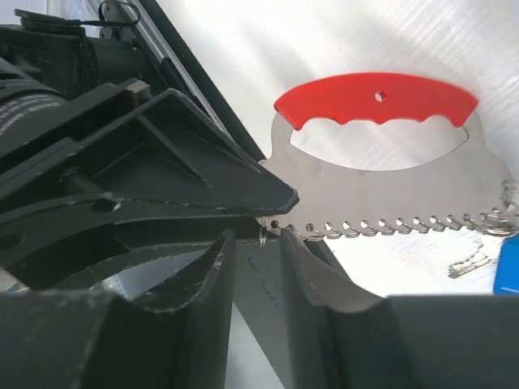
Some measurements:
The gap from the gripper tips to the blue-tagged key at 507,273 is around 15 cm.
